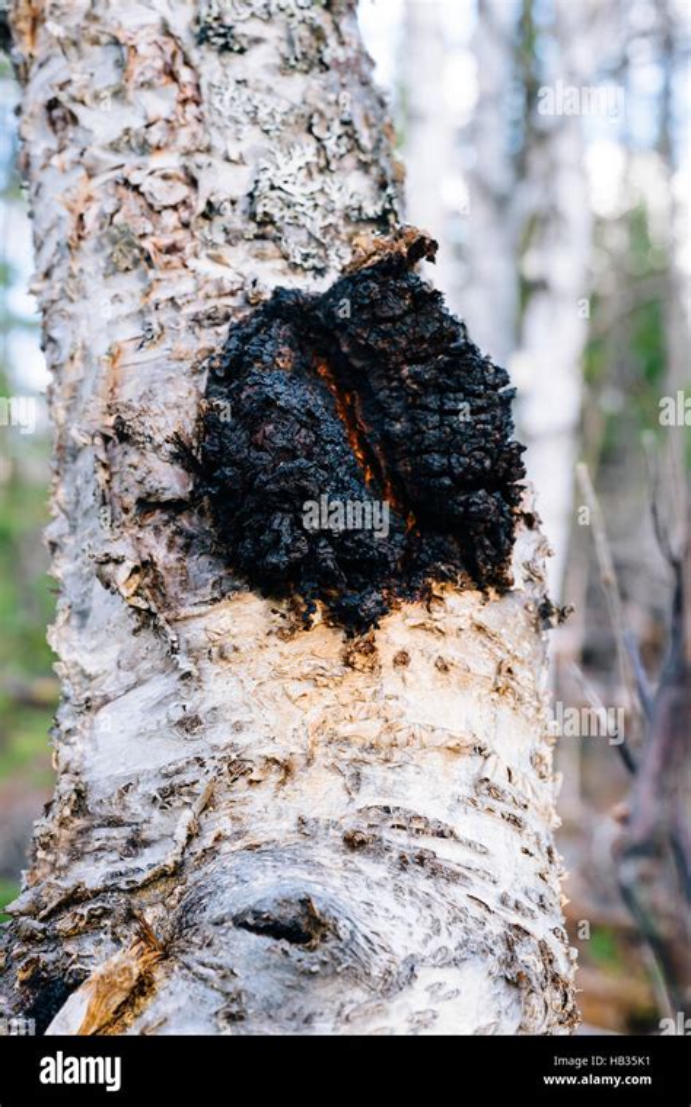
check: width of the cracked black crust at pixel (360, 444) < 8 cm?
no

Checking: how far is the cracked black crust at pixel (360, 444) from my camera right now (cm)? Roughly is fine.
71

